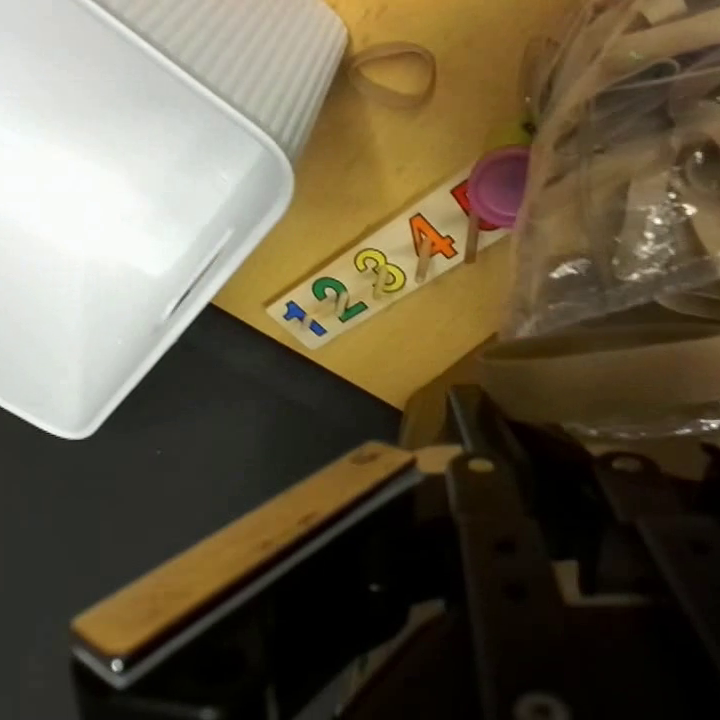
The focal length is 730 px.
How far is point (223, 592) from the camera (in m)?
0.095
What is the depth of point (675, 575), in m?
0.089
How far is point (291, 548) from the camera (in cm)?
10.4
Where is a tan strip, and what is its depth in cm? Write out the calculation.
Location: (374, 91)
Endpoints: (349, 75), (436, 75)
Size in the image = 436 - 349 = 87 px
Real size ~ 5.1 cm
Depth = focal length * real size / size in the image = 730 * 5.1 / 87 = 42.8 cm
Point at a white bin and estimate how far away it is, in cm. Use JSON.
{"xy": [9, 191], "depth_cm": 53.2}
